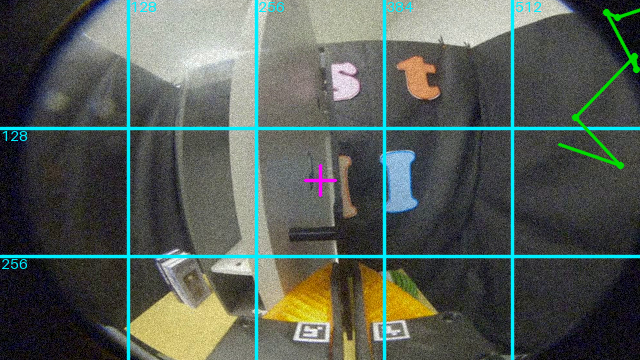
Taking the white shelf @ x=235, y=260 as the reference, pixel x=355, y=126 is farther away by 39.3 cm.
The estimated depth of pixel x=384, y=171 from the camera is 95.4 cm.
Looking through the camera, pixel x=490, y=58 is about 63.8 cm away.
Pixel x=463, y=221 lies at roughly 94.3 cm from the camera.
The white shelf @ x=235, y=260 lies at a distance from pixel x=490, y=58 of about 149.6 cm.
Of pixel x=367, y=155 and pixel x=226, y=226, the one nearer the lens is pixel x=226, y=226.
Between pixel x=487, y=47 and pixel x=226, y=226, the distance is 153.9 cm.
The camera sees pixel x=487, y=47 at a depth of 62.4 cm.
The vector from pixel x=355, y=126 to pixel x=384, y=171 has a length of 27.5 cm.
